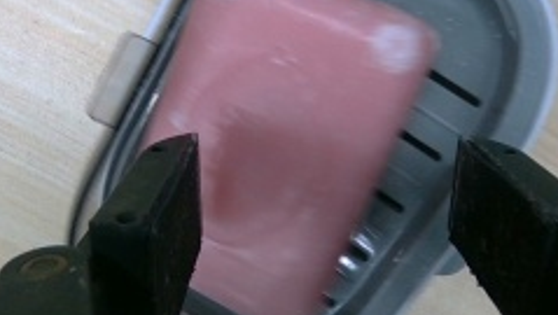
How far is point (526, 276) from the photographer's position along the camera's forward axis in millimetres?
76

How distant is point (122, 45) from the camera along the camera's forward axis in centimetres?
16.4

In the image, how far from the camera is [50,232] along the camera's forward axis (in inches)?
7.38

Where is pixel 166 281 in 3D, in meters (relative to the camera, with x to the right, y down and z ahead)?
(-0.017, 0.019, 0.077)

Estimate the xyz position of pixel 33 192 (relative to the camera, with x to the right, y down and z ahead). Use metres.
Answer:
(-0.088, 0.012, 0.183)

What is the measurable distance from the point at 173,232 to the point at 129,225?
0.012 meters

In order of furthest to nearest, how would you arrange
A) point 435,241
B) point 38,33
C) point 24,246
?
point 24,246 → point 38,33 → point 435,241

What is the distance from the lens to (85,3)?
162mm

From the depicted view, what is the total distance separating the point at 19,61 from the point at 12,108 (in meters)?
0.017

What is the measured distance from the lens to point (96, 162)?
0.585 feet

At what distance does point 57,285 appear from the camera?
0.063 m

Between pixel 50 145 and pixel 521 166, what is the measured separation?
0.152 metres

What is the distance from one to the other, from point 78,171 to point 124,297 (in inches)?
4.71

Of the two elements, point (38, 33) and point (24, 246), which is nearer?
point (38, 33)

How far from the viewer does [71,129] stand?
17.5 centimetres

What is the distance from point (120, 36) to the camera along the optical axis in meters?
0.165

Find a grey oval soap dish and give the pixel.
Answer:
[514,38]
